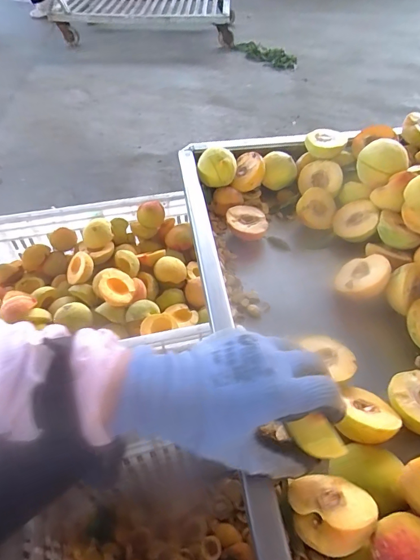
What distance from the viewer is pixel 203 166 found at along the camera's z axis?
534 mm

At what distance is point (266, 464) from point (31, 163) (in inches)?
58.30

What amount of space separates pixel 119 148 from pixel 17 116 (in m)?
0.59

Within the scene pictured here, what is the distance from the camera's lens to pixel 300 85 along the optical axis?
1.87 metres

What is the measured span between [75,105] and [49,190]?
0.66m

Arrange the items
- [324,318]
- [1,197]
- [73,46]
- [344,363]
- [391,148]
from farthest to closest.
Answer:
[73,46] → [1,197] → [391,148] → [324,318] → [344,363]

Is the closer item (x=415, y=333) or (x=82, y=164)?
(x=415, y=333)

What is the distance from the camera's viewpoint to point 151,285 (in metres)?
0.70

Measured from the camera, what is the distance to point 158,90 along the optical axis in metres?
1.88

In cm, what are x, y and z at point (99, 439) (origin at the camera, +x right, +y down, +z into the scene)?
(-7.0, 10.1, 23.6)

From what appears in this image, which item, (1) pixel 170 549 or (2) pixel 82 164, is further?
(2) pixel 82 164

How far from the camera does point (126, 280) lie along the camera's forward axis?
66.1 cm

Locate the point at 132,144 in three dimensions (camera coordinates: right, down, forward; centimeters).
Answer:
(-31.2, -54.8, 151.2)

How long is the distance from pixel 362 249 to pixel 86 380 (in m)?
0.38

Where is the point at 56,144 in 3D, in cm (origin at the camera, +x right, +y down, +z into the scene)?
(-62.0, -54.7, 150.9)

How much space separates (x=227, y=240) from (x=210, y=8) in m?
2.40

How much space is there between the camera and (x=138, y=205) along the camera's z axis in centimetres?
80.0

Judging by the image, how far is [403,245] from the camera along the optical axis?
1.482 feet

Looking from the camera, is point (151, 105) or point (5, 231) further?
point (151, 105)

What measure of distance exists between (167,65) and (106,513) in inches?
85.48

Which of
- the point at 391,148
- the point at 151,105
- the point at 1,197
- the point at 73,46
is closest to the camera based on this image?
the point at 391,148

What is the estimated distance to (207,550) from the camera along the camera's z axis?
0.58 meters

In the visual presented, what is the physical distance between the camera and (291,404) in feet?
0.77
